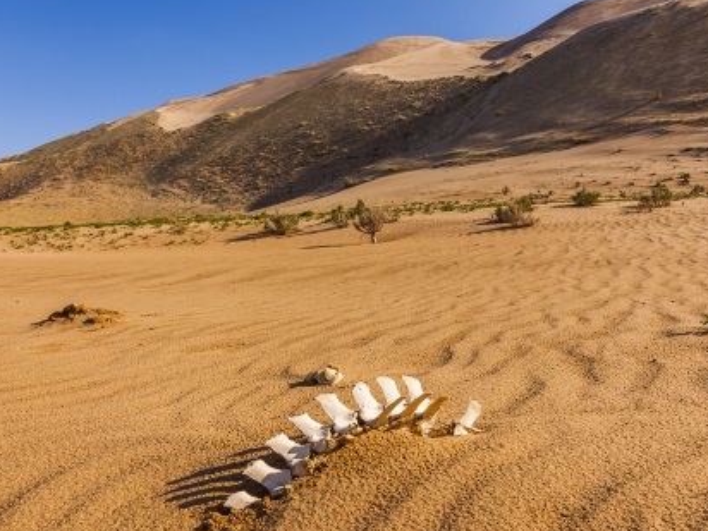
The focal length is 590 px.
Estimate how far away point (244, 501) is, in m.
1.645
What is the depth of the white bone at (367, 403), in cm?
198.3
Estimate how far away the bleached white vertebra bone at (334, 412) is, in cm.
188.1
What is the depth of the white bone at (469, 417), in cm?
203.9
